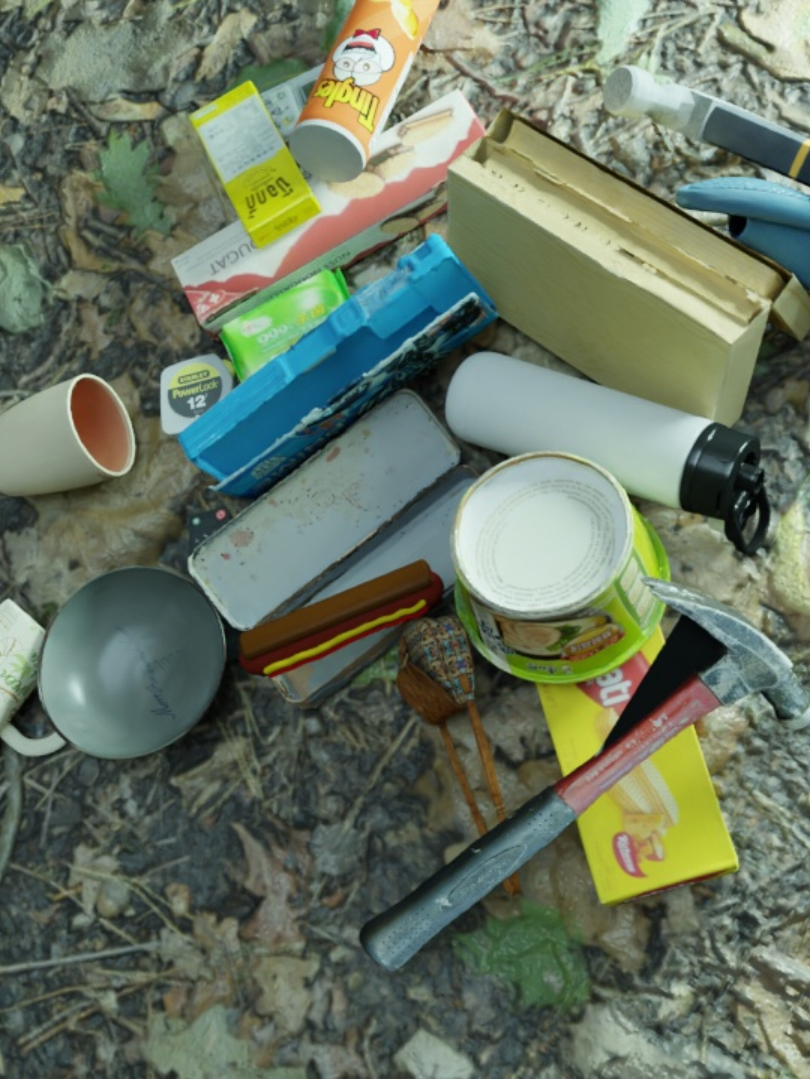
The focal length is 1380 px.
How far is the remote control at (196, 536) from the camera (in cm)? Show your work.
Edges: (219, 505), (231, 665)
Actual size parallel to the image plane ≈ 12.4 cm
Size in the image = √((231 - 219)² + (665 - 505)²) = 160 px
Depth = focal length · actual size / size in the image = 1380 · 12.4 / 160 = 107.0 cm
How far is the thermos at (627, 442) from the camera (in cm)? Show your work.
Edges: (449, 379), (770, 508)
Actual size parallel to the image plane ≈ 24.6 cm
Size in the image = √((770 - 449)² + (508 - 379)²) = 346 px
Depth = focal length · actual size / size in the image = 1380 · 24.6 / 346 = 98.1 cm
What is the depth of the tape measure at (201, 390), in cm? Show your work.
Edges: (160, 423), (230, 367)
Actual size parallel to the image plane ≈ 7.2 cm
Size in the image = √((230 - 160)² + (423 - 367)²) = 90 px
Depth = focal length · actual size / size in the image = 1380 · 7.2 / 90 = 110.4 cm
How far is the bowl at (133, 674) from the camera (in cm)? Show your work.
Edges: (131, 567), (131, 759)
Actual size parallel to the image plane ≈ 14.5 cm
Size in the image = 759 - 567 = 192 px
Depth = focal length · actual size / size in the image = 1380 · 14.5 / 192 = 104.2 cm
